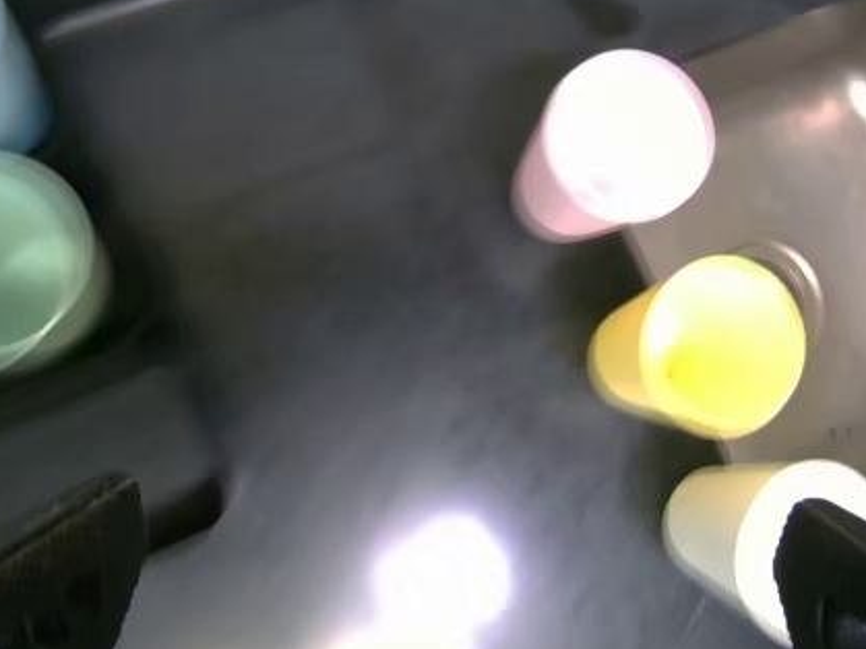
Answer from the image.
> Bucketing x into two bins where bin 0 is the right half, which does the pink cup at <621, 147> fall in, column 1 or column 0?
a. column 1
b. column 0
b.
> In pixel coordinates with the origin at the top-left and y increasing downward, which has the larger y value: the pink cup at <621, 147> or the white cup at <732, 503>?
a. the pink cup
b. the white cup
b.
